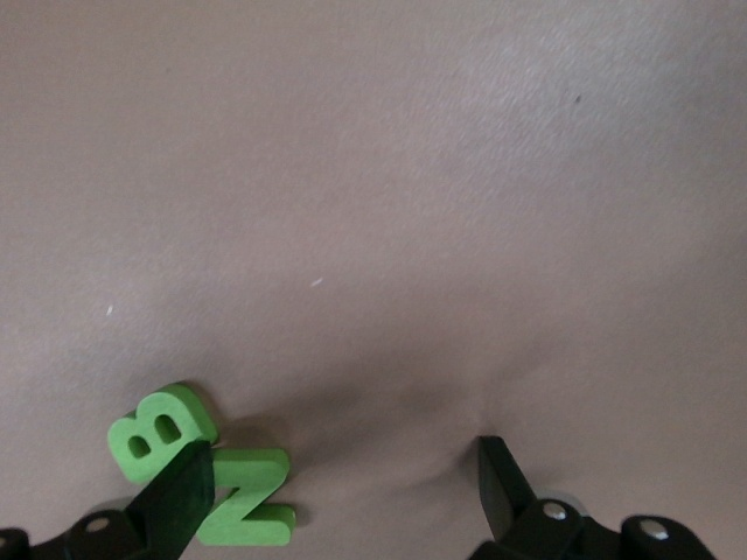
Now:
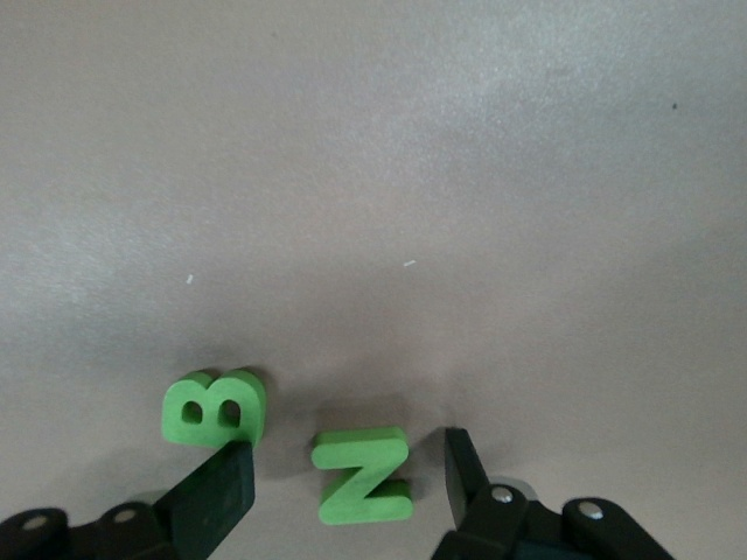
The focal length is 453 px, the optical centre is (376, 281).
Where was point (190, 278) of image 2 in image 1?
[111, 309]
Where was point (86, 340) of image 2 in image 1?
[20, 374]
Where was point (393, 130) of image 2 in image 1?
[289, 150]
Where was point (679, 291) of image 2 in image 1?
[607, 294]
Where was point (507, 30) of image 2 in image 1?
[393, 41]
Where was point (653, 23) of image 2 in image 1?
[544, 18]
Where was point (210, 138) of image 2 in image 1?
[118, 174]
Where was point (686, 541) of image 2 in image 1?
out of view
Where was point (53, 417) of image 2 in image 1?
out of view
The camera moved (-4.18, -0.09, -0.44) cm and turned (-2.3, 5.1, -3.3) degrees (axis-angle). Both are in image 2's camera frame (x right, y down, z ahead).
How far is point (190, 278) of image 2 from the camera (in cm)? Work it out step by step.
Match in image 1: (111, 309)
Lens distortion: small
With the camera's turn undone = (111, 309) rotated by (2.3, -5.1, 3.3) degrees = (53, 275)
Shift in x = 53 - 190 = -137 px
Pixels from centre = 53 - 376 = -323 px
Depth = (focal length * move right - pixels from centre * move ahead) / shift = (453 * (-4.18) - (-323) * (-0.44)) / (-137) = (-1893.54 - 142.12) / (-137) = -2035.66 / (-137) = 14.9 cm
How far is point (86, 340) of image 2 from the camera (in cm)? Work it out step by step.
Match in image 1: (20, 374)
Lens distortion: small
With the camera's turn undone = (20, 374) rotated by (2.3, -5.1, 3.3) degrees = (-52, 339)
Shift in x = -52 - 86 = -138 px
Pixels from centre = -52 - 376 = -428 px
Depth = (focal length * move right - pixels from centre * move ahead) / shift = (453 * (-4.18) - (-428) * (-0.44)) / (-138) = (-1893.54 - 188.32) / (-138) = -2081.86 / (-138) = 15.1 cm
